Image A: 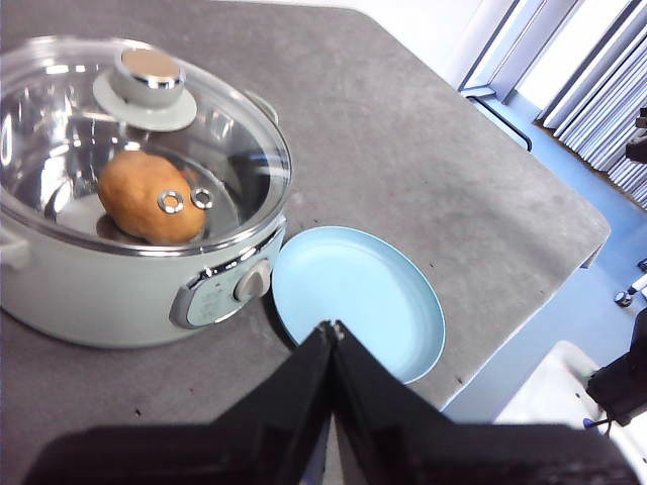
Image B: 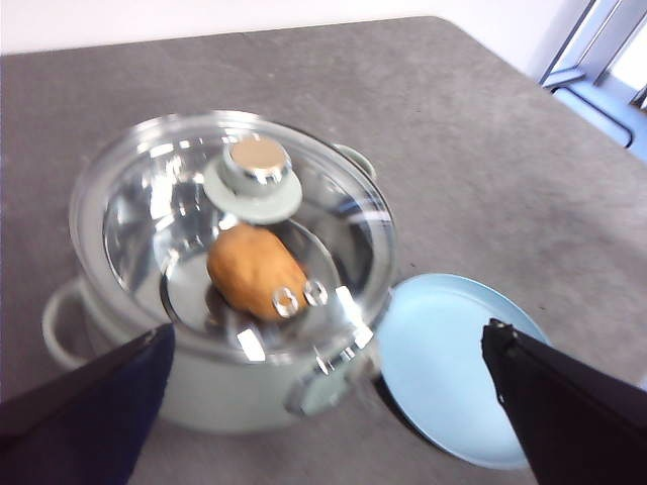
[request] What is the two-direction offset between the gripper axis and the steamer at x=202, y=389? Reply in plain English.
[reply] That's 8.6 centimetres left and 12.8 centimetres down.
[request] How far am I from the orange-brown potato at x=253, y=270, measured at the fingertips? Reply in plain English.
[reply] roughly 23.9 centimetres
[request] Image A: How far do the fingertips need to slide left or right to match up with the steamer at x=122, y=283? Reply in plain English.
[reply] Best guess: 13.6 centimetres left.
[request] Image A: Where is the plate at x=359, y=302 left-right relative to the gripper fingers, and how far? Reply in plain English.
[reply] For the plate at x=359, y=302: 3.1 centimetres right.
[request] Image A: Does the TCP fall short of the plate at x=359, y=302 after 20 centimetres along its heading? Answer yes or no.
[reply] yes
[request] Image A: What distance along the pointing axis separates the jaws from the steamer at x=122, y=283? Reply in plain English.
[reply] Estimated 15.7 centimetres.
